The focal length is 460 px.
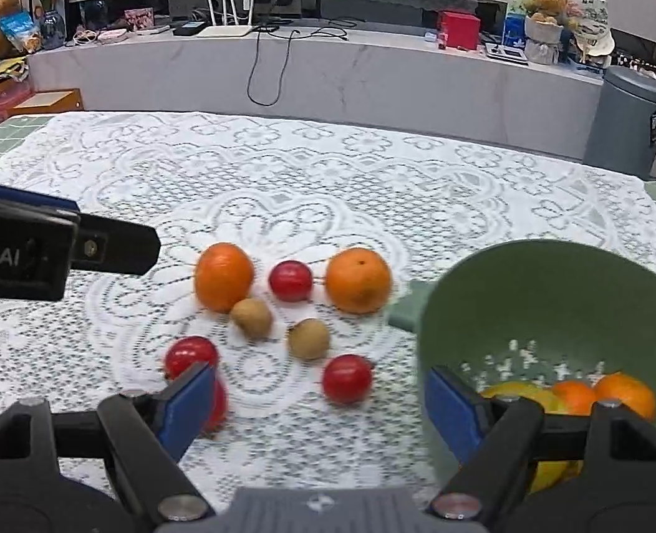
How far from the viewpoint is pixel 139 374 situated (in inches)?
11.16

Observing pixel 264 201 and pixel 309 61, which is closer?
pixel 264 201

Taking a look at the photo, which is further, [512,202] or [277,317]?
[512,202]

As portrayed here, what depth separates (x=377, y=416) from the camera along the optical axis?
26.8 centimetres

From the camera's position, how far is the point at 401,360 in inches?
11.86

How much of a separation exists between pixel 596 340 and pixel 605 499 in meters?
0.27

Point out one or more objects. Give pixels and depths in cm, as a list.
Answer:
- green colander bowl (578, 292): 27.3 cm
- low TV bench (329, 67): 153.3 cm

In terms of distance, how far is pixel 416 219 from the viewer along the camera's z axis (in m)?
0.43

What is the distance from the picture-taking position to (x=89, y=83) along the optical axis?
1.73 m

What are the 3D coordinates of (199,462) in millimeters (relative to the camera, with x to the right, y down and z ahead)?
(-72, 110, 239)

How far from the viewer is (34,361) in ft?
0.93

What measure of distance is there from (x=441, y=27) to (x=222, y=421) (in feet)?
5.52

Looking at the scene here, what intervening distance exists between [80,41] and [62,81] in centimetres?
20.0

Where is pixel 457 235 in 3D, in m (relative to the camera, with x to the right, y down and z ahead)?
(0.117, -0.027, 0.412)

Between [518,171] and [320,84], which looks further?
[320,84]

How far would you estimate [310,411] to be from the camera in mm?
270

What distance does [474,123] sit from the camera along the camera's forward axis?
1.54 meters

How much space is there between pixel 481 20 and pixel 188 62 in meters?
1.15
